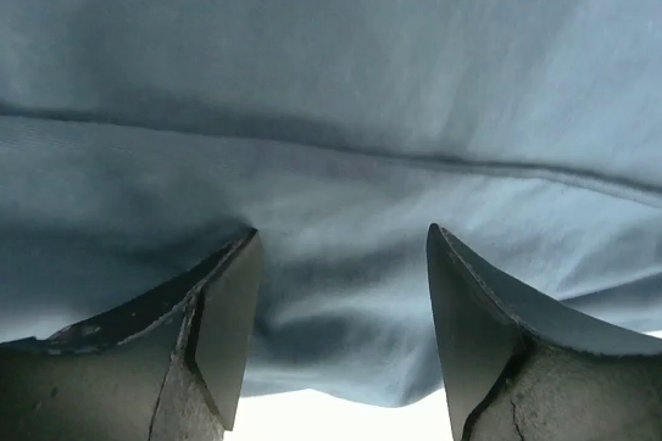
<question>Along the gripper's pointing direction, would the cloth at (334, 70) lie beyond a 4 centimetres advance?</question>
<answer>No</answer>
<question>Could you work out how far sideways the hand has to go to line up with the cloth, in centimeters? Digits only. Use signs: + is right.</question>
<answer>-0.1</answer>
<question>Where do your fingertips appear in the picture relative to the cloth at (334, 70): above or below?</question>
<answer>Below</answer>
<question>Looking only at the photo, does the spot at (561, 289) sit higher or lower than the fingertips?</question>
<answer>Lower</answer>
